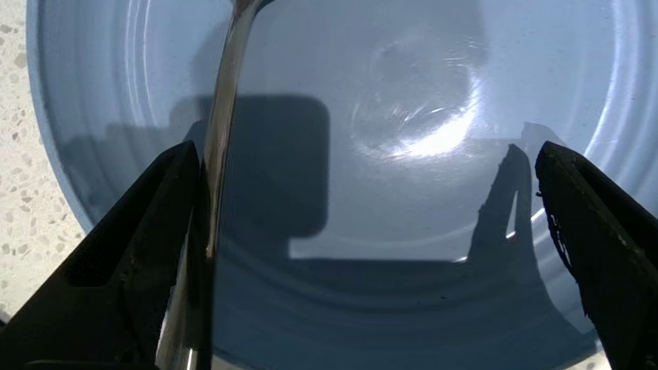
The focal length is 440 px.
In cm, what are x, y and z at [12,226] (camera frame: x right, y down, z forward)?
(-10.6, 1.4, 14.5)

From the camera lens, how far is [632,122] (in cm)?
12.7

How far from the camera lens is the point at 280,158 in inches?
5.37

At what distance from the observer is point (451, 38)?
132 mm

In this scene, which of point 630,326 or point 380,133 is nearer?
point 630,326

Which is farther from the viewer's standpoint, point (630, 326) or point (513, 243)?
point (513, 243)

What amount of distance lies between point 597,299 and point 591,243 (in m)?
0.011

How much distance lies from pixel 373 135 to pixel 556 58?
0.059 meters

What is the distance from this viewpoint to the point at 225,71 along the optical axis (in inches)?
5.16

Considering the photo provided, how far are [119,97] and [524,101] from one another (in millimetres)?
121

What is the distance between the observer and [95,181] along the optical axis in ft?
0.398

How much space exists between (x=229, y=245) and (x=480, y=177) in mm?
79

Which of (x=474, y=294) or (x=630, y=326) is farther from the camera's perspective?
(x=474, y=294)

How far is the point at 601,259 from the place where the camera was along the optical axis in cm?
8.6

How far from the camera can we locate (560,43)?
13.0cm

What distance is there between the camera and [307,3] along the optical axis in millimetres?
132

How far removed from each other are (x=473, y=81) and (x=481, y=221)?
4.2 cm

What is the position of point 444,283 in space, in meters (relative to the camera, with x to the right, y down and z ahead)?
(0.034, 0.029, 0.131)

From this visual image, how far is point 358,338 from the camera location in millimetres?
125

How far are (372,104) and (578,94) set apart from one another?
6.1 centimetres

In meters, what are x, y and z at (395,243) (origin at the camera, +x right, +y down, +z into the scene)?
(0.020, 0.018, 0.135)
